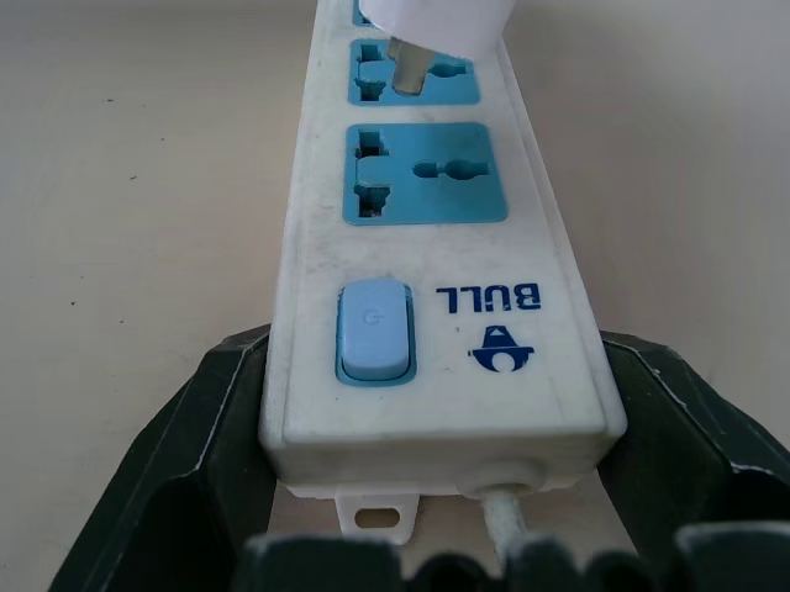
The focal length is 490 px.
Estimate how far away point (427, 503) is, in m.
0.102
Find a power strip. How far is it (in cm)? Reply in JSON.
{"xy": [437, 366], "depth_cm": 7.4}
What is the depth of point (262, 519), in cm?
7.1
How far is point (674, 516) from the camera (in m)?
0.065
